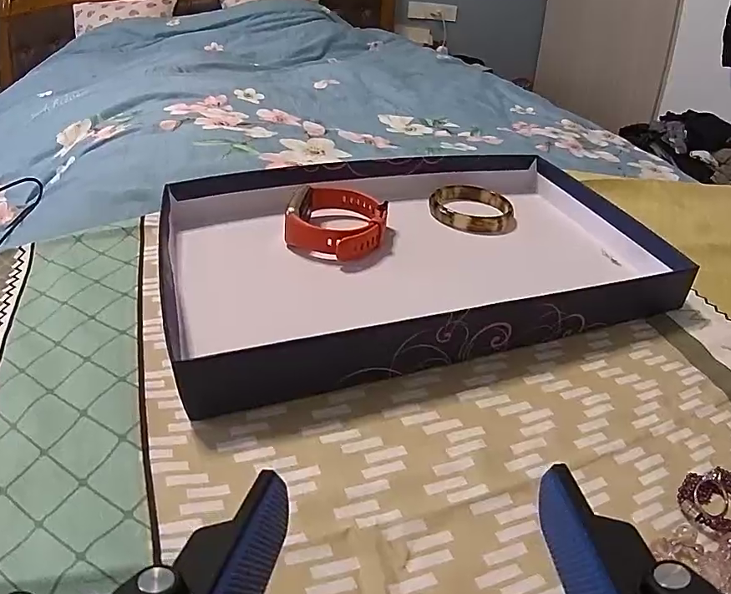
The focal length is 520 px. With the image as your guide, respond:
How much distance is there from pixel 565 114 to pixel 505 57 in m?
1.683

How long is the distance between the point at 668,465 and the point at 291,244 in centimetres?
24.3

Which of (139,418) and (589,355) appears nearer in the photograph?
(139,418)

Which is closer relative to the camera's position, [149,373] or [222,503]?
[222,503]

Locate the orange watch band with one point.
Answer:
(337, 221)

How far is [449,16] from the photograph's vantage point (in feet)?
7.556

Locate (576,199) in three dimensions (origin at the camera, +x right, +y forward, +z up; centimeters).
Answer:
(16.4, 37.8, 8.0)

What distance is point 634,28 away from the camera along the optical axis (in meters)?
1.836

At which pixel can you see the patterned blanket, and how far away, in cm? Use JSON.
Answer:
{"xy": [324, 459], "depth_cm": 19.0}

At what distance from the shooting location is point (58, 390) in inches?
8.25

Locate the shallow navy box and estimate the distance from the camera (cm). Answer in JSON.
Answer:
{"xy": [408, 342], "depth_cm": 21.8}

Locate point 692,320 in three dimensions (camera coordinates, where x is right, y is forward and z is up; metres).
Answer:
(0.206, 0.280, -0.011)

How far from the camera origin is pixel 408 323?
0.695ft

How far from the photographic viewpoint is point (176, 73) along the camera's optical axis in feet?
3.619

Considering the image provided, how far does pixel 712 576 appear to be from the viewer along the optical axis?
13.9 centimetres

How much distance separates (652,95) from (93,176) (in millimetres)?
2136

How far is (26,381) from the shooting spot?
0.212 meters

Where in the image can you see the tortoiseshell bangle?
(472,209)

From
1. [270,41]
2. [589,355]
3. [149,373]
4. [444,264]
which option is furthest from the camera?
[270,41]

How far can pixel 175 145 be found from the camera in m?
0.600

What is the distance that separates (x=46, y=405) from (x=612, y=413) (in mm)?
263
